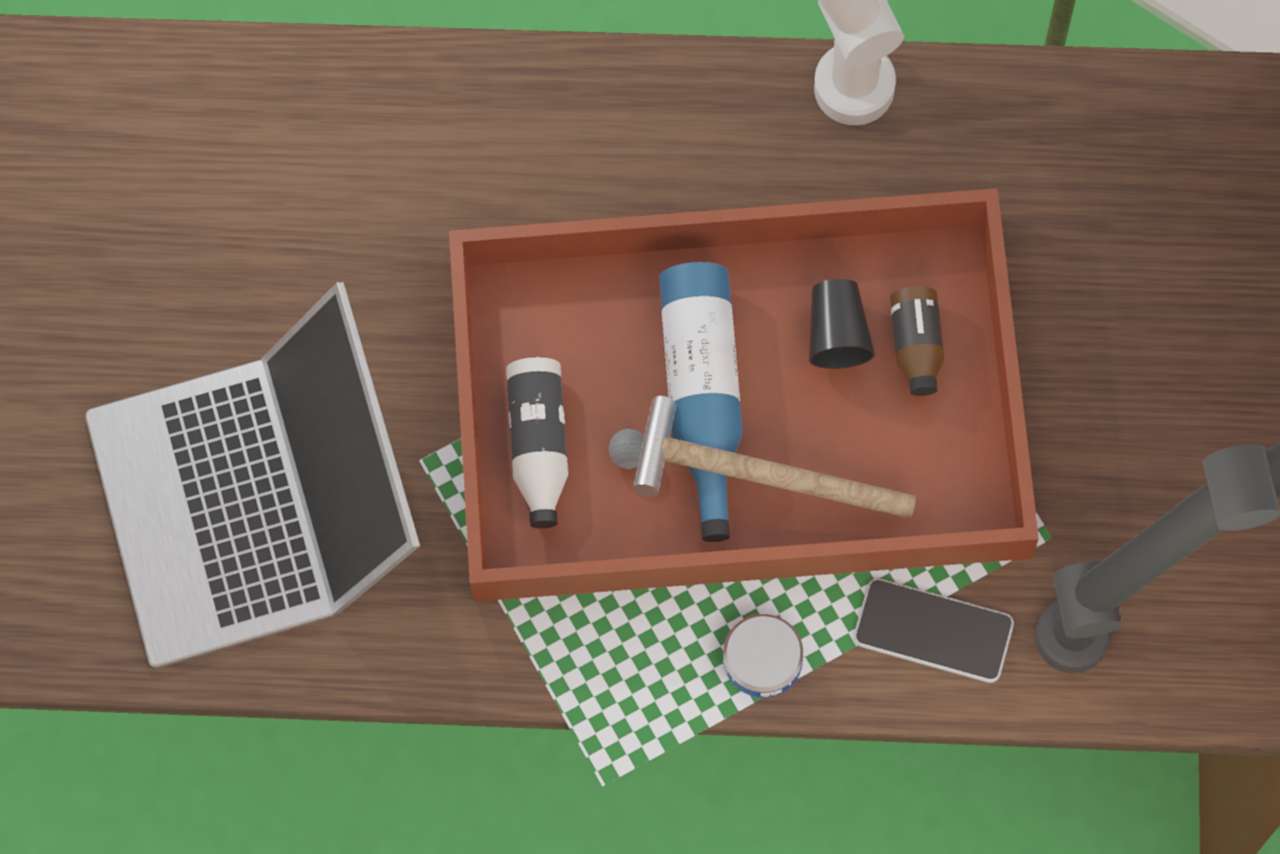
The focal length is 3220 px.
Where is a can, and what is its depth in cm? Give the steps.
Pixel: (763, 655)
Edge pixels: (763, 614), (763, 697)
Apparent size = 697 - 614 = 83 px
Physical size ≈ 8.9 cm
Depth = focal length × physical size / apparent size = 3220 × 8.9 / 83 = 345.3 cm
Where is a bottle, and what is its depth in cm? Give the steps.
Pixel: (537, 435)
Edge pixels: (532, 358), (544, 528)
Apparent size = √((544 - 532)² + (528 - 358)²) = 170 px
Physical size ≈ 18.8 cm
Depth = focal length × physical size / apparent size = 3220 × 18.8 / 170 = 356.1 cm
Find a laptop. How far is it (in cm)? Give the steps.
Pixel: (254, 491)
Edge pixels: (217, 372), (291, 628)
Apparent size = √((291 - 217)² + (628 - 372)²) = 266 px
Physical size ≈ 30.2 cm
Depth = focal length × physical size / apparent size = 3220 × 30.2 / 266 = 365.6 cm
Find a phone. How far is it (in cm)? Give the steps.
Pixel: (933, 630)
Edge pixels: (861, 610), (1006, 650)
Apparent size = √((1006 - 861)² + (650 - 610)²) = 150 px
Physical size ≈ 15.9 cm
Depth = focal length × physical size / apparent size = 3220 × 15.9 / 150 = 341.3 cm
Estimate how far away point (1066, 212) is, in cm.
358.4
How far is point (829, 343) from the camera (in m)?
3.465
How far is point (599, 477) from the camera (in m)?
3.495
